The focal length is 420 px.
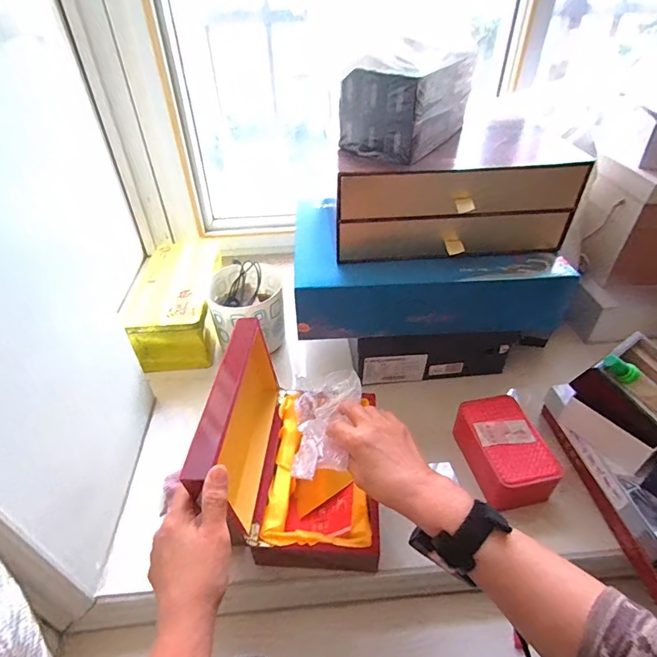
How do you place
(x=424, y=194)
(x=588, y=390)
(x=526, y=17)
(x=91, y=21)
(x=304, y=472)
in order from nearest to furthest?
(x=304, y=472) → (x=588, y=390) → (x=424, y=194) → (x=91, y=21) → (x=526, y=17)

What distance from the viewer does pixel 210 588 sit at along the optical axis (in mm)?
316

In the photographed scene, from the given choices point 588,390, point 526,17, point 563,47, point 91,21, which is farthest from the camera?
point 563,47

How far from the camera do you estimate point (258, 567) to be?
0.469 metres

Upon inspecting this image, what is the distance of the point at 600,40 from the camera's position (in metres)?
0.958

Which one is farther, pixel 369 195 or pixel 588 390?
pixel 369 195

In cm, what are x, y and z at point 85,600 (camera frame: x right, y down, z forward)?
(-26.2, 29.3, 44.8)

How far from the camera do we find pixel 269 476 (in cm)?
50.7

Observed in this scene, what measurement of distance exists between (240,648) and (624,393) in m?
0.518

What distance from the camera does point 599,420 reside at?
1.617 ft

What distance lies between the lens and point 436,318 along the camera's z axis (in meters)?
0.590

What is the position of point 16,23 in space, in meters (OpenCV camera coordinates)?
(-0.502, -0.489, 0.668)

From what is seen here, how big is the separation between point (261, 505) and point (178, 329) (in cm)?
31.6

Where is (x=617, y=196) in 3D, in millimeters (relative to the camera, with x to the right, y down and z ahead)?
(490, -223, 705)

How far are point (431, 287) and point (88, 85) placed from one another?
2.284 ft

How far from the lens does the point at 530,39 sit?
30.39 inches

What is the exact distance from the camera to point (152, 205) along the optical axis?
0.890 meters

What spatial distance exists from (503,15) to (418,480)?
884 mm

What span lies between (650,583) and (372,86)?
640 mm

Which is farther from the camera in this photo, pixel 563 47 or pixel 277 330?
pixel 563 47

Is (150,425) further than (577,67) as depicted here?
No

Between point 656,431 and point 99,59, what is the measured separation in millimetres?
988

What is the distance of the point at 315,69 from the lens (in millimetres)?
932
